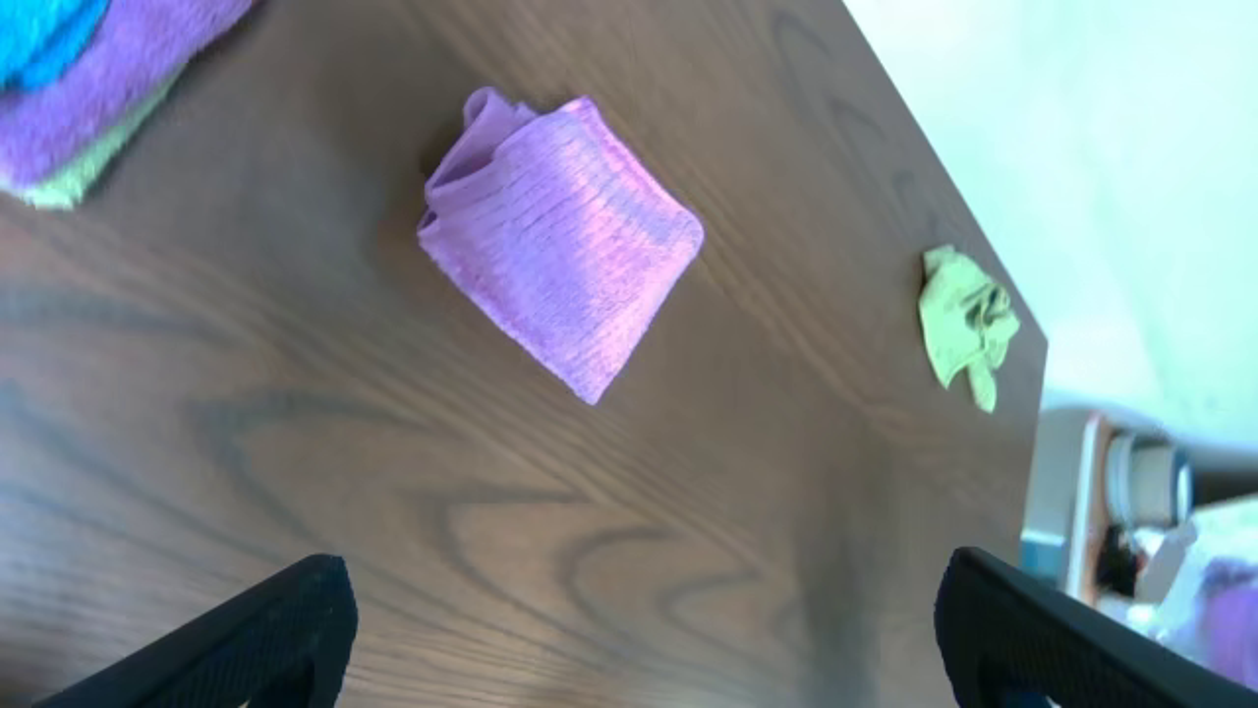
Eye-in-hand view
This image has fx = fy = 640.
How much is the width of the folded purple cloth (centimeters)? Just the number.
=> 14.5
